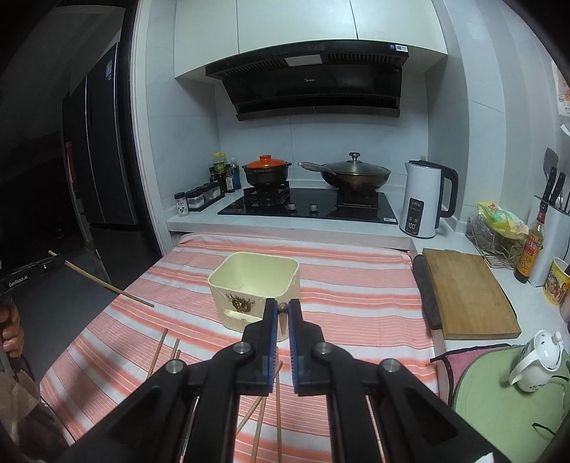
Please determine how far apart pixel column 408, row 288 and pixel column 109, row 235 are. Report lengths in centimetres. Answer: roughly 161.1 centimetres
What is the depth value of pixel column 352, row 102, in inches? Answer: roughly 34.6 inches
